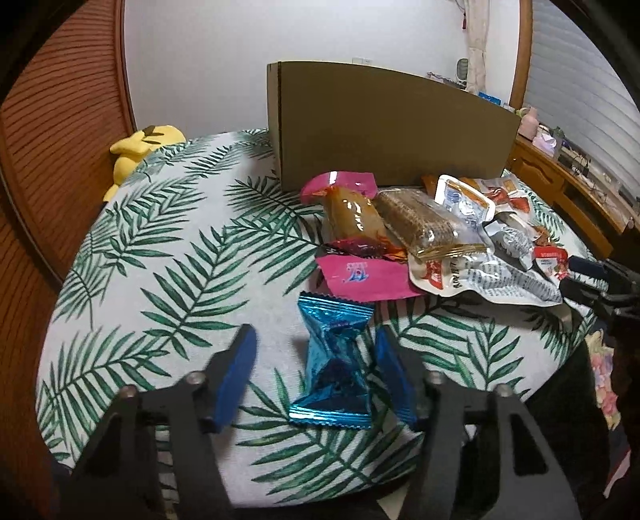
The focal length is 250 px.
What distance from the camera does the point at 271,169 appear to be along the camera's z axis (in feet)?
0.868

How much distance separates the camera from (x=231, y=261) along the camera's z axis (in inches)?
6.47

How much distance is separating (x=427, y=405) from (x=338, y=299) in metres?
0.065

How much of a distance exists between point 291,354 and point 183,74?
2.115 metres

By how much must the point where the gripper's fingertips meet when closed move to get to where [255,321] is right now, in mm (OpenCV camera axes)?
(-35, -3, 3)

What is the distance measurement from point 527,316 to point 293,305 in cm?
17.9

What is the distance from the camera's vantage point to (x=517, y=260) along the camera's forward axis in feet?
0.565

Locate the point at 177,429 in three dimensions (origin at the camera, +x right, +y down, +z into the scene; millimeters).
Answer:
(-40, 46, 49)

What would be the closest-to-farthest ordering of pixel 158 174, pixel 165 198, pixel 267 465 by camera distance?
pixel 267 465 < pixel 165 198 < pixel 158 174

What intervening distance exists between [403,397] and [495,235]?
7.23 inches

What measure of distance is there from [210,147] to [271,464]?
39.0 cm

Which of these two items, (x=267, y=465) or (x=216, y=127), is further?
(x=216, y=127)

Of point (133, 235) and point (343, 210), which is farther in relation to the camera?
point (133, 235)

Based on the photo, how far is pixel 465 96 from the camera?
172mm

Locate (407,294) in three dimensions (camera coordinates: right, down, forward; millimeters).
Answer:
(51, 16, 133)

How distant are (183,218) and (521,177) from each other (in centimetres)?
165.9

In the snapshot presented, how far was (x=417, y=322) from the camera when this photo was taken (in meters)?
0.137

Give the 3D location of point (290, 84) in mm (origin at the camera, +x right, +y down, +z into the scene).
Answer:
(-21, -140, 151)

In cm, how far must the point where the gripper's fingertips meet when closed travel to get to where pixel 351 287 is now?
3.0

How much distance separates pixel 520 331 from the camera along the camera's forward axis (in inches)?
5.09

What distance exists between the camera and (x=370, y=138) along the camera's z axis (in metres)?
0.201

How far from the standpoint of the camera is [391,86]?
0.162 m

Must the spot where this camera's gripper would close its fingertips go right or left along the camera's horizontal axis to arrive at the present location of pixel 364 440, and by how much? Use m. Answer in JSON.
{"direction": "right", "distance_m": 0.021}

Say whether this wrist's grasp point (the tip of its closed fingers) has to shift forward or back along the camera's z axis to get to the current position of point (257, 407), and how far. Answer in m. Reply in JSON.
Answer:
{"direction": "back", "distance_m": 0.030}

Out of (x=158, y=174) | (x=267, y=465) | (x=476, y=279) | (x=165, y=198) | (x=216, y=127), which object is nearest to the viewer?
(x=267, y=465)

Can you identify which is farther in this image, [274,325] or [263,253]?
[263,253]

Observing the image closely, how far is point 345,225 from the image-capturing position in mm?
151
